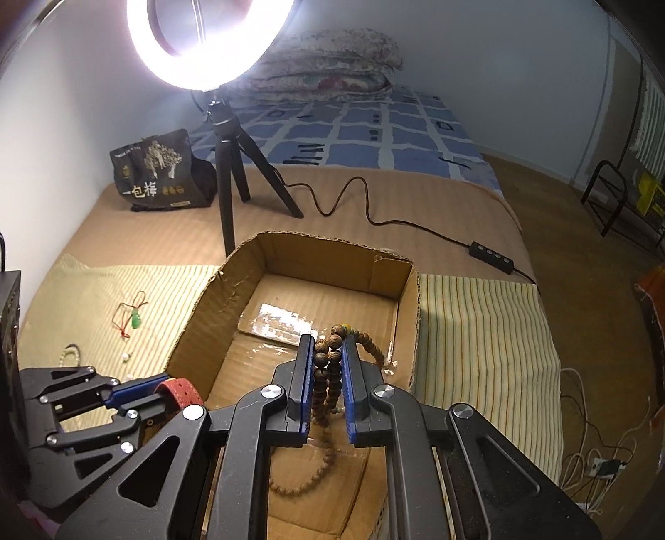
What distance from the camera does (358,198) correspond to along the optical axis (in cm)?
38.6

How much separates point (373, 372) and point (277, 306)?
0.598 ft

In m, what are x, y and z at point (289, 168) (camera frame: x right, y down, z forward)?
(-0.073, -0.209, 0.460)

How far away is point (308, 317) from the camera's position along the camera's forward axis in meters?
0.253

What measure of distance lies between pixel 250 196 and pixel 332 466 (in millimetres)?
403

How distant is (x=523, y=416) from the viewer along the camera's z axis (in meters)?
0.169

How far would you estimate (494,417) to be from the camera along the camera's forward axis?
0.176m

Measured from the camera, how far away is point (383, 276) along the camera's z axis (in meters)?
0.242

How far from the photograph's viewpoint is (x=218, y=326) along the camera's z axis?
0.734ft

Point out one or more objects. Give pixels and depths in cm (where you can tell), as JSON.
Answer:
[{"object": "ring light", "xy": [199, 46]}, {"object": "folded quilt", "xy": [328, 63], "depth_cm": 70.4}, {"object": "box", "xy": [315, 265], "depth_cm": 26.3}]

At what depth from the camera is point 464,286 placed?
0.270 m

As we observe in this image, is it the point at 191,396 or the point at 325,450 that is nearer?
the point at 191,396

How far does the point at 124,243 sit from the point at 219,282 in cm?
32.0

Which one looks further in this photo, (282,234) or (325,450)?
(282,234)

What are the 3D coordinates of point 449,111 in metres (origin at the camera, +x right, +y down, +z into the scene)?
(0.505, -0.679, 0.809)

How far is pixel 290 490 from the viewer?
0.491ft

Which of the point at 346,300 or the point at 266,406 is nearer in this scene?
the point at 266,406

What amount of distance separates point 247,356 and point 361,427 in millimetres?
186
